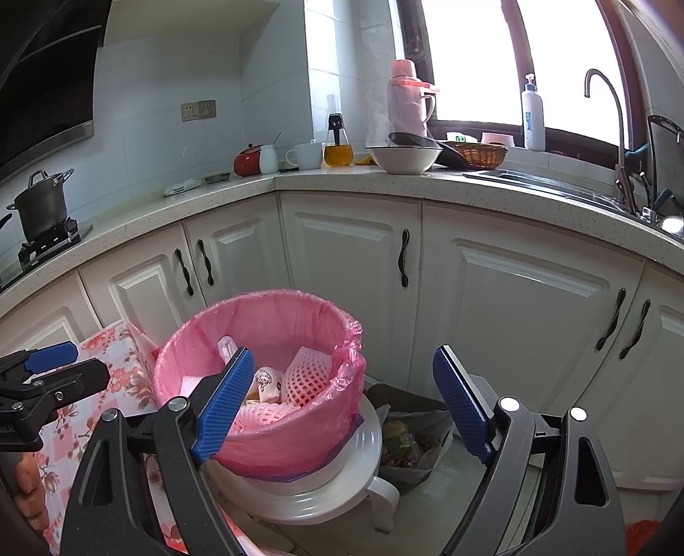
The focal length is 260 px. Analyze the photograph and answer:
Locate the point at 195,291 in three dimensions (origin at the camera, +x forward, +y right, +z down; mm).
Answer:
(613, -388, 22)

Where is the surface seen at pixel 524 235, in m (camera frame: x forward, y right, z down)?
(0.346, 0.291, -0.075)

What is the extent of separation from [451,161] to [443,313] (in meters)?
0.376

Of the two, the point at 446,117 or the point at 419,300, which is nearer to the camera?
the point at 419,300

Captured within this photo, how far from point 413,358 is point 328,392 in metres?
0.491

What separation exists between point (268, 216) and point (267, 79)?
0.679 metres

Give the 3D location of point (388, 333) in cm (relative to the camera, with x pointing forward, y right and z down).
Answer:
(66.9, 11.6, 13.2)

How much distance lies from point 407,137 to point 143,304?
0.735 metres

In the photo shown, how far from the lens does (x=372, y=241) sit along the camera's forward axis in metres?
0.581

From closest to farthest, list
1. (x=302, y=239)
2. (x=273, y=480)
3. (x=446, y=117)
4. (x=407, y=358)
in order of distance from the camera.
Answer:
(x=273, y=480)
(x=407, y=358)
(x=302, y=239)
(x=446, y=117)

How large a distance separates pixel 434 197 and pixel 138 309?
686mm

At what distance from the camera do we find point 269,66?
0.800 m

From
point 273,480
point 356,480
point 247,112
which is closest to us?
point 273,480

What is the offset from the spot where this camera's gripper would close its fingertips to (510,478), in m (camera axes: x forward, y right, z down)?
(-0.085, 0.042, 0.015)

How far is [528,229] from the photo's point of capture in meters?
0.337

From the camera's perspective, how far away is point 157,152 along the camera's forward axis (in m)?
0.805

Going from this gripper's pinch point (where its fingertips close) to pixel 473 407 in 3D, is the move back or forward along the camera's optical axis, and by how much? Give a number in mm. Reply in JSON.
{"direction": "back", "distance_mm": 54}

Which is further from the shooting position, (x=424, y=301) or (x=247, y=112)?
(x=247, y=112)

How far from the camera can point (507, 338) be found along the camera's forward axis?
0.436 metres

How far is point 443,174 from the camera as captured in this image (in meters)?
0.462

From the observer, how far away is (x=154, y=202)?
2.683 feet

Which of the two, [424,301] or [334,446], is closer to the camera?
[334,446]

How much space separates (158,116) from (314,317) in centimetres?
112.9

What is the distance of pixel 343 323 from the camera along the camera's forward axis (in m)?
0.288

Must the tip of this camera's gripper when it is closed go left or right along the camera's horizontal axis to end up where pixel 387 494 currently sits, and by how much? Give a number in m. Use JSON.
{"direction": "right", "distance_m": 0.067}

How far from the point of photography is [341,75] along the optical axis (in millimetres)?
818

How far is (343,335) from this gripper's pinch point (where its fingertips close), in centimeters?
16.2
